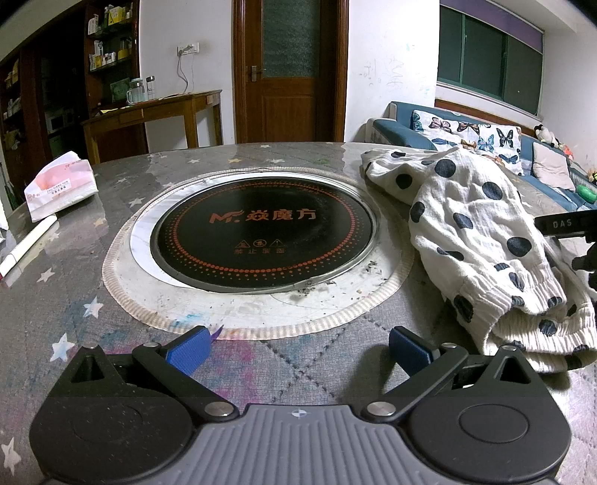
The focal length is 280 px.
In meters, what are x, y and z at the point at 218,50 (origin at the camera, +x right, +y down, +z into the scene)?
(-0.620, -1.591, 1.570)

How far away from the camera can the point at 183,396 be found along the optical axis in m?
0.064

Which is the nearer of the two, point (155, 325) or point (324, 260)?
point (155, 325)

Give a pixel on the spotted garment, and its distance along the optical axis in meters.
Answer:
(481, 239), 0.185 meters

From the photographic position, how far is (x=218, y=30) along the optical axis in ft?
4.795

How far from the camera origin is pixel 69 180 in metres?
0.281

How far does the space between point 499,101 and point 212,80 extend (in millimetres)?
2905

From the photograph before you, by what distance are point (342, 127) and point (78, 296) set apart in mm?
2180

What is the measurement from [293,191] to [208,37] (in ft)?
6.873

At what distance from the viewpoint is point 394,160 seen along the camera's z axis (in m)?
0.337

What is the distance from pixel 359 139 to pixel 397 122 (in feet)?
1.167

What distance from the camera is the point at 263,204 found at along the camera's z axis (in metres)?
0.307

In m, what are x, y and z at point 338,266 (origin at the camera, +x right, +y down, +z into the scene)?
(0.030, 0.003, 0.216)

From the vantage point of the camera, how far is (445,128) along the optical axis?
5.664 ft

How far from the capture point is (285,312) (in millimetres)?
176

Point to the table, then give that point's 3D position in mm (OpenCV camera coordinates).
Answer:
[110, 302], at (-142, 30, 171)

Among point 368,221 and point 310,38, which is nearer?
point 368,221

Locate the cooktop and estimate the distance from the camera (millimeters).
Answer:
[261,235], 254 millimeters

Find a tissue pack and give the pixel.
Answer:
[60, 187]

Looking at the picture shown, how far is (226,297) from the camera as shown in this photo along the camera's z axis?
0.186 m

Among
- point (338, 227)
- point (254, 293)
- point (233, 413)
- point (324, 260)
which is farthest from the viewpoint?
point (338, 227)
